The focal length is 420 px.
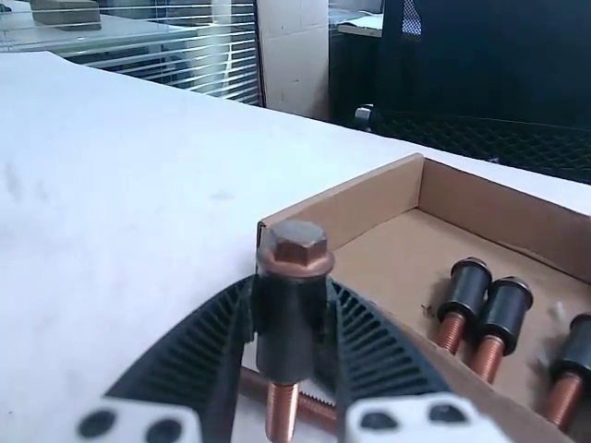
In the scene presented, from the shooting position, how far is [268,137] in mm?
441

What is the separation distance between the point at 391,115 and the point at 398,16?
158 millimetres

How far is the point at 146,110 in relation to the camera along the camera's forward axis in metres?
0.490

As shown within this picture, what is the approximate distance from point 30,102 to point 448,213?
481 millimetres

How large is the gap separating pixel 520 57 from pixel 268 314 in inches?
26.58

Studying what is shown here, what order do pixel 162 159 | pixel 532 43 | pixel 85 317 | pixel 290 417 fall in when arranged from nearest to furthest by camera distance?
pixel 290 417, pixel 85 317, pixel 162 159, pixel 532 43

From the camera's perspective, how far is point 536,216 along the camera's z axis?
27.5cm

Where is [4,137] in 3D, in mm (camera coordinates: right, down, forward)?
(-281, -78, 389)

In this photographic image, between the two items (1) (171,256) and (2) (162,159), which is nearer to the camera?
(1) (171,256)

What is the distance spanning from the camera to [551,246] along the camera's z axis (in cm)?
27.2

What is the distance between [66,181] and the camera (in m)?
0.322

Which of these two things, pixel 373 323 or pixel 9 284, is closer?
pixel 373 323

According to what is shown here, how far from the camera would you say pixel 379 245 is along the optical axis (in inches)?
10.94

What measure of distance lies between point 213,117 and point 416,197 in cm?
27.2

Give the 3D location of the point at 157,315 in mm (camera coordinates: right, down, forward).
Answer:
(-75, 47, 211)

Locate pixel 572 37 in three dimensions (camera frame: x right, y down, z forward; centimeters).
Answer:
(38.5, -26.7, 60.0)

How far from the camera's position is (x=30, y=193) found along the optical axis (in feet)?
0.993

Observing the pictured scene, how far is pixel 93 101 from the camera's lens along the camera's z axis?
1.647ft

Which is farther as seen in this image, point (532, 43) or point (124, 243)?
point (532, 43)

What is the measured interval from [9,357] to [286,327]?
0.145 m

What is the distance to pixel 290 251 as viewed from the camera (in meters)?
0.114

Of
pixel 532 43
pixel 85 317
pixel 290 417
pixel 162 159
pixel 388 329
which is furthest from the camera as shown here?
pixel 532 43

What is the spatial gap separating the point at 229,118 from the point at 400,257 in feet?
0.981
